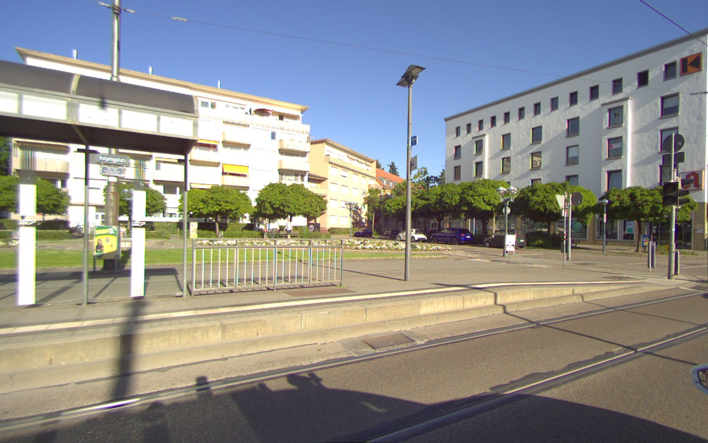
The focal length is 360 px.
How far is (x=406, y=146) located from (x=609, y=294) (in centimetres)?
572

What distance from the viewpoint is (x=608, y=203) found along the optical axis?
27.5 meters

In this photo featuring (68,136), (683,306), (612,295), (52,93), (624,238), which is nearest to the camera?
(52,93)

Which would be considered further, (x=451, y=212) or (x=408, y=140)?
(x=451, y=212)

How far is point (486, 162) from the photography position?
49.4 meters

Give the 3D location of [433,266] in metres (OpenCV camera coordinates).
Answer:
(2.53, 1.33, 11.98)

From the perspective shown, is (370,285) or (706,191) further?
(706,191)

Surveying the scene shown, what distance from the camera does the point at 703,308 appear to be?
709 cm

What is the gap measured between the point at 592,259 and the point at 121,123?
67.3 feet

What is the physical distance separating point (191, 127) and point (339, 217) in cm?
6247

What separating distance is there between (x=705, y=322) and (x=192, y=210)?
40196 mm

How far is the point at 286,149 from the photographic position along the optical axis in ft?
173

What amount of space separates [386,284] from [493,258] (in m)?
12.0

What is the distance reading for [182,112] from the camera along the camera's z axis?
15.4 feet

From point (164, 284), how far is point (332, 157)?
190ft

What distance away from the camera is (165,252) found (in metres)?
14.6

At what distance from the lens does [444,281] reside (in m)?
7.50

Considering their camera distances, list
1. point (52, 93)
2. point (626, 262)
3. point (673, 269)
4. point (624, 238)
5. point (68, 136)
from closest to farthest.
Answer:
point (52, 93)
point (68, 136)
point (673, 269)
point (626, 262)
point (624, 238)

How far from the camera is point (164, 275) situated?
8.45m

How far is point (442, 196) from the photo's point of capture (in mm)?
37792

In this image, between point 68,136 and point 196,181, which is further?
point 196,181

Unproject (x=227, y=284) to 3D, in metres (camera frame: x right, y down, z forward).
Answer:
(-2.58, 1.15, 7.25)

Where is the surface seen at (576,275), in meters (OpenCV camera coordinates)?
(6.67, 1.49, 11.03)
